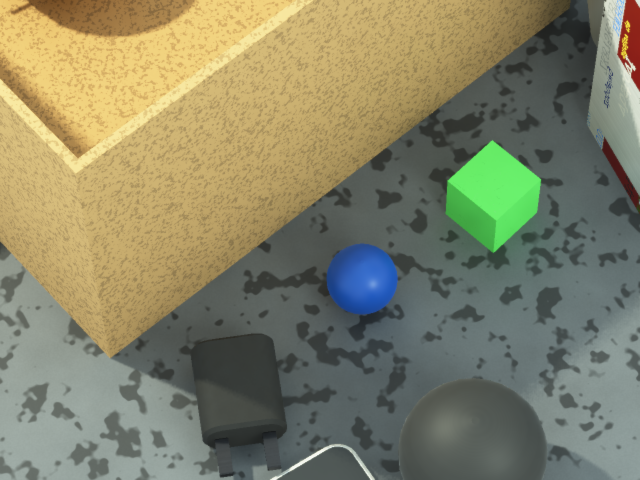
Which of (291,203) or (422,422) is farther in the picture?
(291,203)

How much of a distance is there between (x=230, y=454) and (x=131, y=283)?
0.090 meters

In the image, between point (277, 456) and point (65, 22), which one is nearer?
point (277, 456)

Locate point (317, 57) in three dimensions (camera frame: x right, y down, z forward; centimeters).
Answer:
(-0.1, -8.1, 115.2)

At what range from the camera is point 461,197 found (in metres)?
1.228

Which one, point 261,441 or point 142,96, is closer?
point 261,441

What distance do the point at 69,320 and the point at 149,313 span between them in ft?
0.136

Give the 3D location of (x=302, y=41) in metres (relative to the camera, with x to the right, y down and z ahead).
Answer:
(-0.008, -0.087, 1.131)

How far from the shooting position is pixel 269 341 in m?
1.200

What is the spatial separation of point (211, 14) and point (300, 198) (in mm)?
124

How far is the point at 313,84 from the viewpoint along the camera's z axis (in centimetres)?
116.8

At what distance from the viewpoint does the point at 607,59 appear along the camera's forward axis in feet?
3.976

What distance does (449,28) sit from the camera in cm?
122.9

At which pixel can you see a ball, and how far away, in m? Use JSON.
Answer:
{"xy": [362, 279], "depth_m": 1.202}

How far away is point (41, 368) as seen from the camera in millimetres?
1216

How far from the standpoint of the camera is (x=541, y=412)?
3.943 ft

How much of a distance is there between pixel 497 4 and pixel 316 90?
12.3 cm

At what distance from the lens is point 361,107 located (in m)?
1.221
